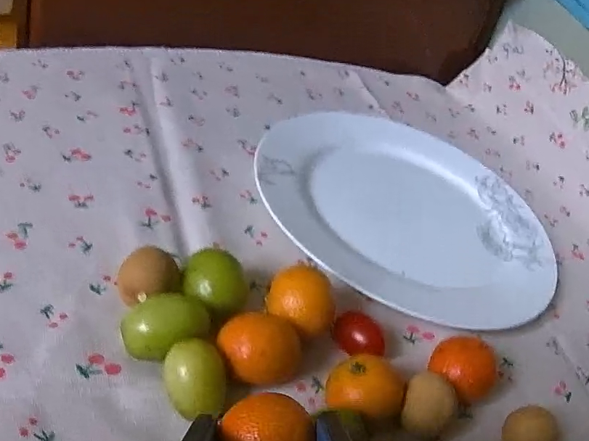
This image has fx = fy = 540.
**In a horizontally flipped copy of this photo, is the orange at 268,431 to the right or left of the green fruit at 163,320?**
left

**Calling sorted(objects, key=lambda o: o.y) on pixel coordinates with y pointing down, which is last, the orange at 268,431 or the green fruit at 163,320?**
the orange

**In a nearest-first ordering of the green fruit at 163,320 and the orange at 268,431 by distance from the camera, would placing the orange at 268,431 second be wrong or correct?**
wrong

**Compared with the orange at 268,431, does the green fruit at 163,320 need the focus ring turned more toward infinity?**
yes

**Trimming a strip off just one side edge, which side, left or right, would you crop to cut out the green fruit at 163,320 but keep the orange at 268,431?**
left

